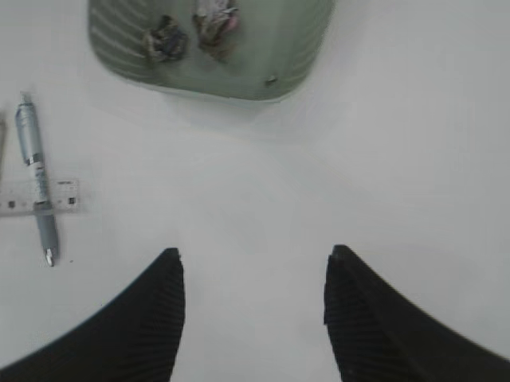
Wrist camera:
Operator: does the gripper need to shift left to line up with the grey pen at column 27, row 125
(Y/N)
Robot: Y
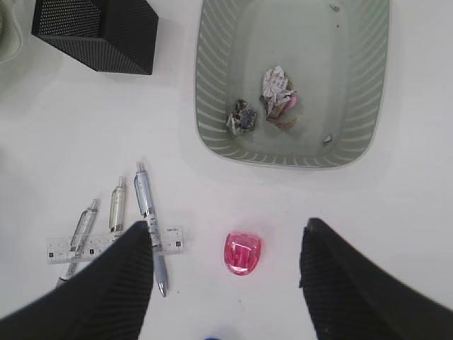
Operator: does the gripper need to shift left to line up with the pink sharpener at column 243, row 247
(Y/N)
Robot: N
